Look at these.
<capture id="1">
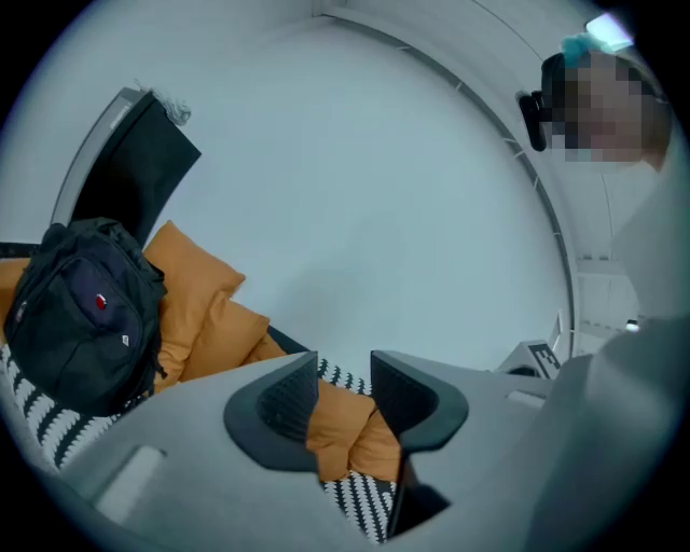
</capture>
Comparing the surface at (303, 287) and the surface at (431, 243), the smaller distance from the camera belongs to the surface at (303, 287).
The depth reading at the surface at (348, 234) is 680 millimeters.
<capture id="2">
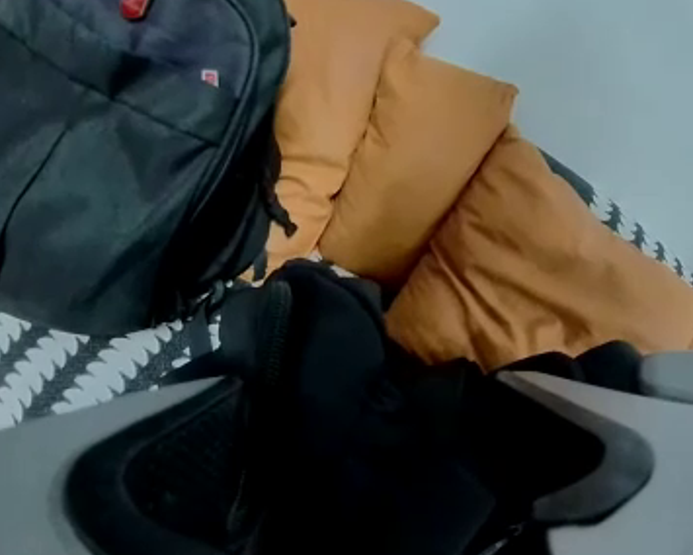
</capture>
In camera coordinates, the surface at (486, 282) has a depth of 364 millimeters.
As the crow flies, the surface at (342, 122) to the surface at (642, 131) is 553 millimeters.
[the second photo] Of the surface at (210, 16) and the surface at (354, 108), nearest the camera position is the surface at (210, 16).
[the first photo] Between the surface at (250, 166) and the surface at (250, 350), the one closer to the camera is the surface at (250, 350).
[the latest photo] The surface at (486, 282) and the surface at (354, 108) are 309 millimeters apart.
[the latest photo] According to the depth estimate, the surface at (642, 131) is 338 millimeters from the camera.
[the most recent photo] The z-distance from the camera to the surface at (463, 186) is 389 millimeters.
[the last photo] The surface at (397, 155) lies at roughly 376 millimeters from the camera.
